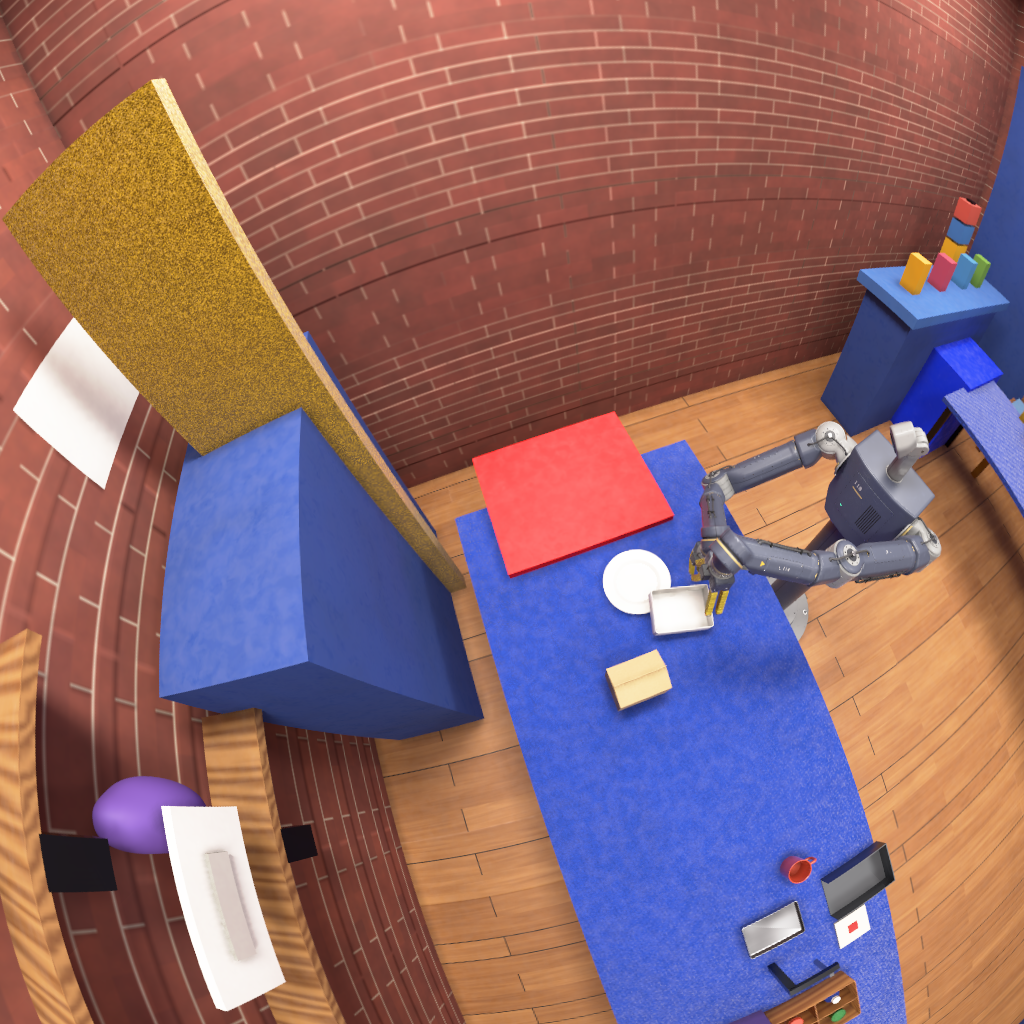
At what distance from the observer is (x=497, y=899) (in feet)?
5.403

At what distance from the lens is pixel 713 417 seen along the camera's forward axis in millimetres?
2871

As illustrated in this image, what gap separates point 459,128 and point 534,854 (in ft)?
10.617

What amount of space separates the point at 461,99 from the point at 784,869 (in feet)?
9.732

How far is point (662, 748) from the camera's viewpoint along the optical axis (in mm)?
1309

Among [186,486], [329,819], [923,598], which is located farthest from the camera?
[923,598]

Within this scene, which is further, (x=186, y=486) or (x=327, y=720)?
(x=327, y=720)

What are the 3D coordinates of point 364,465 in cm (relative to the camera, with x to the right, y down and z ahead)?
(-51.5, -16.2, 148.5)

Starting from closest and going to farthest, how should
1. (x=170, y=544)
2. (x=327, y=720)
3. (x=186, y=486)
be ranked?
1. (x=170, y=544)
2. (x=186, y=486)
3. (x=327, y=720)

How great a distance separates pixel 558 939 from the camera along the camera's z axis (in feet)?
4.865

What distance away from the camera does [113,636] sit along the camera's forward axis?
83.0 cm

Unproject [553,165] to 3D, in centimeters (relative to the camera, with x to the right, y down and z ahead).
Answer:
(17.5, -145.7, 146.5)

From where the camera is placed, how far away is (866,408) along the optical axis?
2.330 m

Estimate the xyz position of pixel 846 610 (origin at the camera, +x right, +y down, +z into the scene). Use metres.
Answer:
(1.965, 0.579, 2.047)

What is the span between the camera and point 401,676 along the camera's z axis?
1.281 meters

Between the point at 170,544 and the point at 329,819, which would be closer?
the point at 170,544

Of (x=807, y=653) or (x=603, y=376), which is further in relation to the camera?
(x=603, y=376)

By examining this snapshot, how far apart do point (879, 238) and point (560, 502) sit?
3.158 m

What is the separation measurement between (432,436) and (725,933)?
2864 mm

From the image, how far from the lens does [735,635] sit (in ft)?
4.763

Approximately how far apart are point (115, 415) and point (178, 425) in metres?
0.313

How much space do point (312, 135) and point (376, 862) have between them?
306.5 centimetres

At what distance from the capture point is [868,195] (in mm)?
1687
